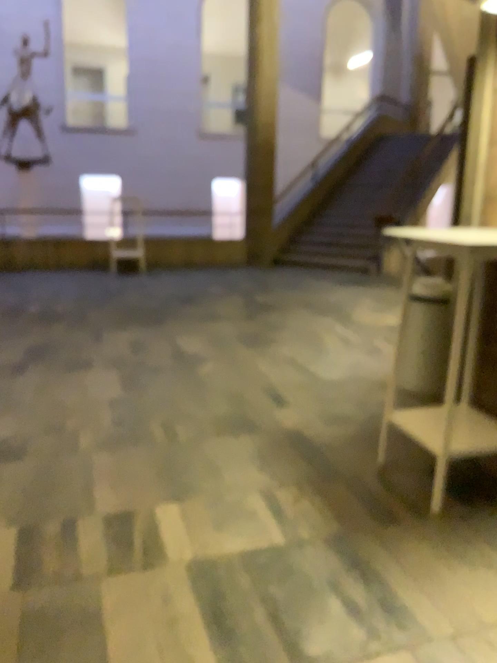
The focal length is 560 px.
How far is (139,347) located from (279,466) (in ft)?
7.51

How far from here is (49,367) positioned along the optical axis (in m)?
4.30

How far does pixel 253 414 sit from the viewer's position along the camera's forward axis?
11.6 feet

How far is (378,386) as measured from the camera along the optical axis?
411 cm

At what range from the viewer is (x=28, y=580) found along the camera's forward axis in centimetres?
200

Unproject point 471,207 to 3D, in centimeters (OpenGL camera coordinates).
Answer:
(117, 61, -294)

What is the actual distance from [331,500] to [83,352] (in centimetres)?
280

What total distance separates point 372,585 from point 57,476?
5.08 feet

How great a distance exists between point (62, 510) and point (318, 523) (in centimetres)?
110

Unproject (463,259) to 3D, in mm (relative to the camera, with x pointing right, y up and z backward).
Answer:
(892, 269, -2326)

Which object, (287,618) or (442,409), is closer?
(287,618)

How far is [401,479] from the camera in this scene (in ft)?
9.02

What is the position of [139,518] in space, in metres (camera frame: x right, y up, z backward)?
(-0.46, -0.82, -2.38)

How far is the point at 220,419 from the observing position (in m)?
3.45

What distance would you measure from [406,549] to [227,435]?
128cm

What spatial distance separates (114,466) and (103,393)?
105cm

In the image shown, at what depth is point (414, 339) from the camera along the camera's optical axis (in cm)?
374

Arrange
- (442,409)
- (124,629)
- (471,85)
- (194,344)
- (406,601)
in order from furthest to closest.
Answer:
(194,344) → (471,85) → (442,409) → (406,601) → (124,629)

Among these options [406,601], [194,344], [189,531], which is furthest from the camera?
[194,344]

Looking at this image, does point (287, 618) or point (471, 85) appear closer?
point (287, 618)

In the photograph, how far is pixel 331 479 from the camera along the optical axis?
2.75 meters

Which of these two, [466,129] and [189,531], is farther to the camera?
[466,129]

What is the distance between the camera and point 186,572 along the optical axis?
80.6 inches
